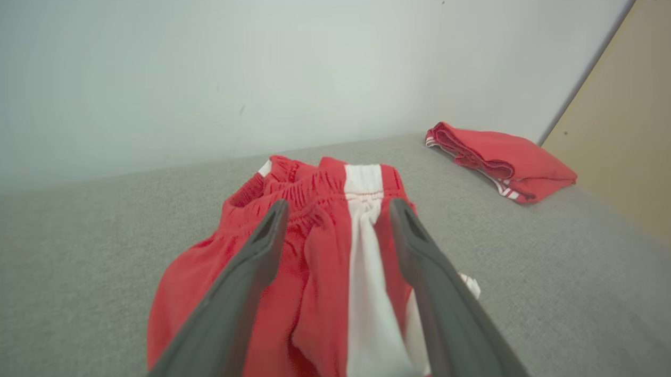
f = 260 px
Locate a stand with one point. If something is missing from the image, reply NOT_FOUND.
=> NOT_FOUND
